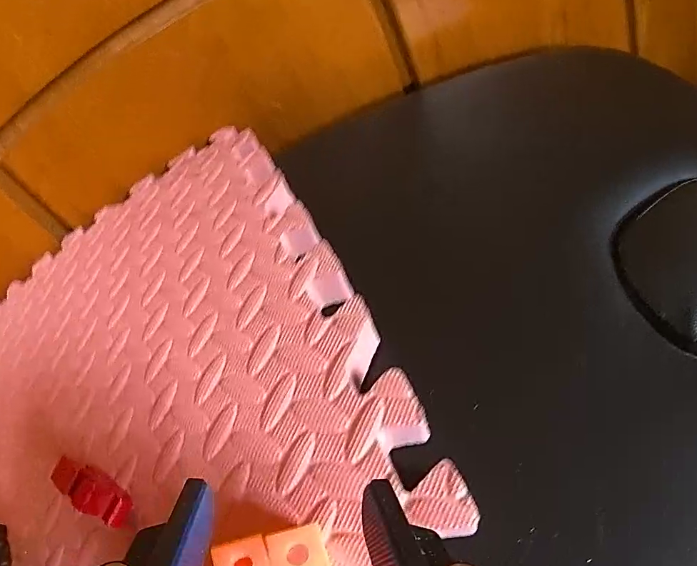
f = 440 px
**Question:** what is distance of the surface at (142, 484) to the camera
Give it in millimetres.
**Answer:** ~186 millimetres

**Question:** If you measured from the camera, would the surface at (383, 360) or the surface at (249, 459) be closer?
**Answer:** The surface at (249, 459)

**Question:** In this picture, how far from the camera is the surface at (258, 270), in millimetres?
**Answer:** ~254 millimetres

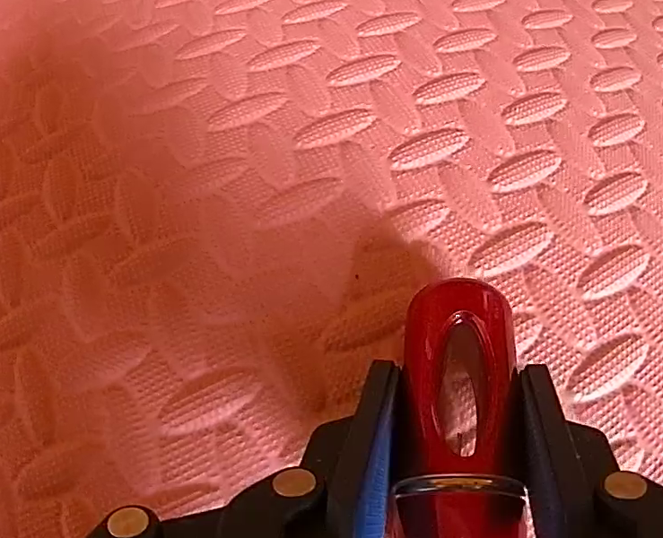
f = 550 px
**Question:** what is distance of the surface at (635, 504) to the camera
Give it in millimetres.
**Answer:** ~69 millimetres

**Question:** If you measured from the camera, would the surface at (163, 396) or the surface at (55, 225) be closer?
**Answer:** The surface at (163, 396)

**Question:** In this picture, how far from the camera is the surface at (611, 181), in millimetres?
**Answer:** ~166 millimetres

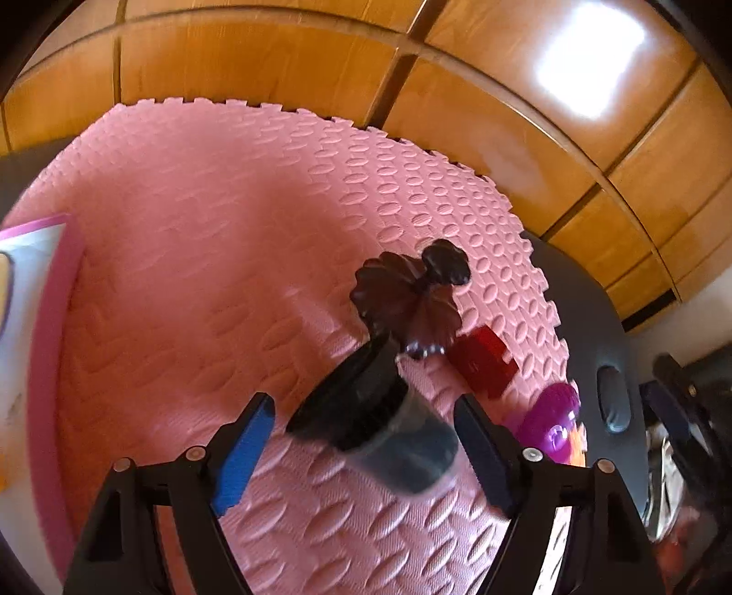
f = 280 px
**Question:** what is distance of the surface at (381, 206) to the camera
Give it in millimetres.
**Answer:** ~224 millimetres

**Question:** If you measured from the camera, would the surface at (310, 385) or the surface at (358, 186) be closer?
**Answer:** The surface at (310, 385)

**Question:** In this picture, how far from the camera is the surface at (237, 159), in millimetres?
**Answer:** ~193 millimetres

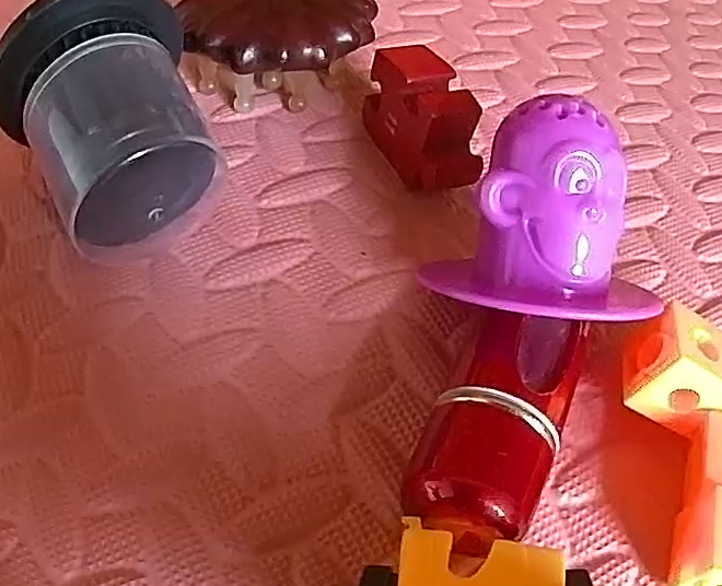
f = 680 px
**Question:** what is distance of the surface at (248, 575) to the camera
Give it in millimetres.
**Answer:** ~125 millimetres

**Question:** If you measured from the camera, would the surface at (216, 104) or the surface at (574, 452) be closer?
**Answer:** The surface at (574, 452)

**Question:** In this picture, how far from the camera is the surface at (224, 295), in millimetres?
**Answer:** ~169 millimetres

